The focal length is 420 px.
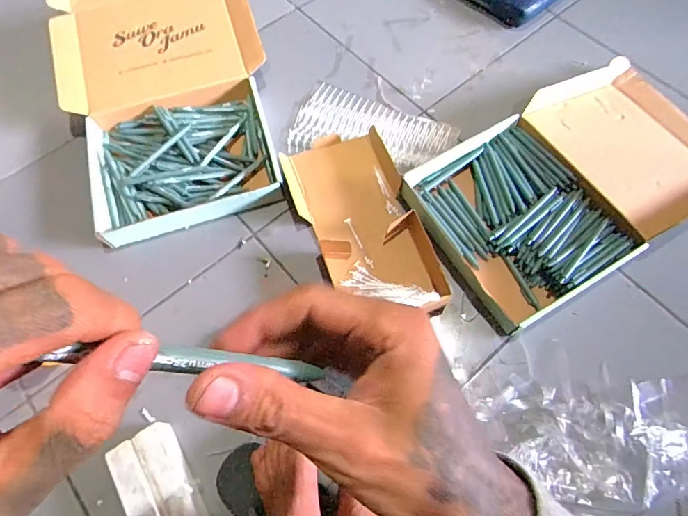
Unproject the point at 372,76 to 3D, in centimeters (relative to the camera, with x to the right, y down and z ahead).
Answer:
(5.8, -36.4, 83.9)

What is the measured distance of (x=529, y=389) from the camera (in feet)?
1.925

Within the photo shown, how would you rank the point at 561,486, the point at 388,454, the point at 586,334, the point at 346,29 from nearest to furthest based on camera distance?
the point at 388,454 → the point at 561,486 → the point at 586,334 → the point at 346,29

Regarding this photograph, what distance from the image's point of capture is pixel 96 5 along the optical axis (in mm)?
827

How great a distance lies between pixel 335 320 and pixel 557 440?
50.6 centimetres

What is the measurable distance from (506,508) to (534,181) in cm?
62.5

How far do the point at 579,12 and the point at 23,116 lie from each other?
1142 millimetres

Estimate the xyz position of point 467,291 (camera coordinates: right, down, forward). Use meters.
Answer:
(0.192, 0.051, 0.645)

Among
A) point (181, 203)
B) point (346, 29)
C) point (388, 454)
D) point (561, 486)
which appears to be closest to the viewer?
point (388, 454)

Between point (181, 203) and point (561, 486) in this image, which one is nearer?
point (561, 486)

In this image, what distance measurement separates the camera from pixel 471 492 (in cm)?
16.3

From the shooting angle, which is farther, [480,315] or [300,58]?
[300,58]

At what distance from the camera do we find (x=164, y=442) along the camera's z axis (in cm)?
55.1

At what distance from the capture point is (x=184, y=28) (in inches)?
32.03

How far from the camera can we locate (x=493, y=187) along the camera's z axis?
697mm

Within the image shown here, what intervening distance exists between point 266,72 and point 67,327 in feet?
2.693

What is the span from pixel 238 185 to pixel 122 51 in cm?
35.5

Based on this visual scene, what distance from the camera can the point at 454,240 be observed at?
2.176 ft

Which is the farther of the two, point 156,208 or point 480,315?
point 156,208

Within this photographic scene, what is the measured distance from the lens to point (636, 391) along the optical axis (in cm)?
53.8

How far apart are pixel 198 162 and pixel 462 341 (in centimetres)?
53.5

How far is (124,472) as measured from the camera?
1.774 feet

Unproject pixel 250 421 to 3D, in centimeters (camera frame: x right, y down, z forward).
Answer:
(-3.3, 5.7, 14.9)
